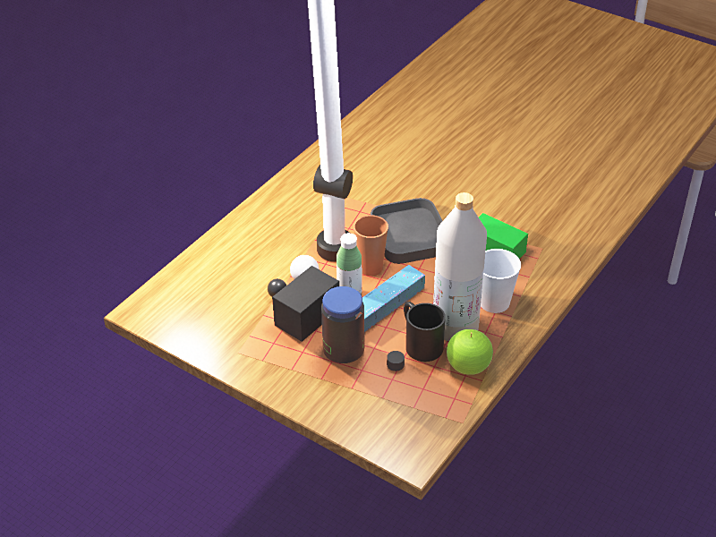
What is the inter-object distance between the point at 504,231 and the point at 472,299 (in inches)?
10.70

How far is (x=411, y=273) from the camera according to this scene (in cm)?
223.7

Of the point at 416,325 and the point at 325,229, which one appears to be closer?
the point at 416,325

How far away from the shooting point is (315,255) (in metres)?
2.332

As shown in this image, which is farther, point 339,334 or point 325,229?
point 325,229

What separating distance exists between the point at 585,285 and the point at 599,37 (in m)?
0.934

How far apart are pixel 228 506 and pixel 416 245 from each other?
0.953 metres

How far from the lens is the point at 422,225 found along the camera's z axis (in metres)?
2.395

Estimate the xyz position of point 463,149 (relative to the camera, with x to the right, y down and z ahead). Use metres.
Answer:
(0.238, -0.270, 2.597)

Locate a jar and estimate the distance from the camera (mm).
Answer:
(343,325), 2036 mm

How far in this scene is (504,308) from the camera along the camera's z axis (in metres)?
2.201

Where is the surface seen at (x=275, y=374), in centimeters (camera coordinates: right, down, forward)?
(-15.1, 19.3, 209.3)

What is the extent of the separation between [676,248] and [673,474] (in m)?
0.748

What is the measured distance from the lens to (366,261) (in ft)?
7.402

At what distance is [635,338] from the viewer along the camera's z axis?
130.35 inches

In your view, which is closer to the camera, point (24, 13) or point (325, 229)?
point (325, 229)

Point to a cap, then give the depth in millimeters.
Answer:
(396, 361), 2086 millimeters

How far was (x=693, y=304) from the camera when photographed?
341.3 cm

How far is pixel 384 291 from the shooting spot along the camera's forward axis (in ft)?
7.218
